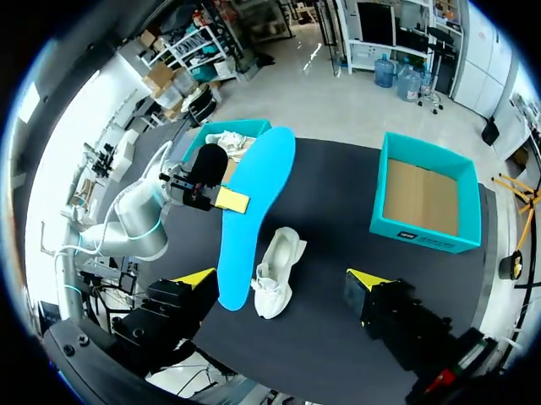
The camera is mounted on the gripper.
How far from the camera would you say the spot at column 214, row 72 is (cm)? 263.2 centimetres
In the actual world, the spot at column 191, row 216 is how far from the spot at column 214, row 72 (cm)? 351.8 centimetres
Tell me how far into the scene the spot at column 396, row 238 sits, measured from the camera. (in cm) 45.8 centimetres
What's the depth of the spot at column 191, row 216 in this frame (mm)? 740 millimetres
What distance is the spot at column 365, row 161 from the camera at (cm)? 58.9 centimetres
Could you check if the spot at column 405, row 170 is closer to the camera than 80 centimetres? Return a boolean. true
